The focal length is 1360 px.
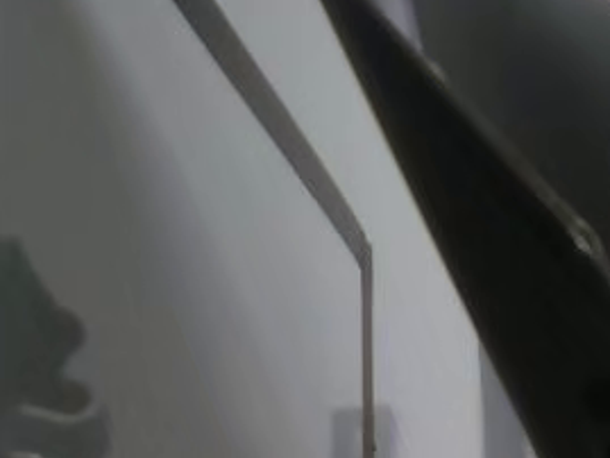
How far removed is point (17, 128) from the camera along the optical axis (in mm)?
234

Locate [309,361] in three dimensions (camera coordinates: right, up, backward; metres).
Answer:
(0.001, -0.040, -0.415)

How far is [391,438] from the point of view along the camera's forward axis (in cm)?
52.0

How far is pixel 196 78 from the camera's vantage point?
32.9cm

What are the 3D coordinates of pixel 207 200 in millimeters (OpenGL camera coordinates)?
(-24, 7, -332)

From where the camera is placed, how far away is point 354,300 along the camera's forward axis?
1.577 ft

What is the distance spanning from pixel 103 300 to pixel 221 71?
0.10 metres

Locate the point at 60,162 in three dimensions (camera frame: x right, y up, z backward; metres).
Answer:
(-0.045, 0.012, -0.251)

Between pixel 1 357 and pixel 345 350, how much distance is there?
0.815ft

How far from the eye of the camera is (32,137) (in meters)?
0.24

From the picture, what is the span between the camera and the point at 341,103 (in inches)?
19.28

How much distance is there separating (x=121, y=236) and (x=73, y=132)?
0.093 ft

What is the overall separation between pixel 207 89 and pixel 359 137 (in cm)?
18.5

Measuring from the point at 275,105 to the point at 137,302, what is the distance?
0.13m

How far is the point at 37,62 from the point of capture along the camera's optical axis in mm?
244

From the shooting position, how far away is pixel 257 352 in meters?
0.36

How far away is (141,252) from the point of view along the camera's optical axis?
287 millimetres
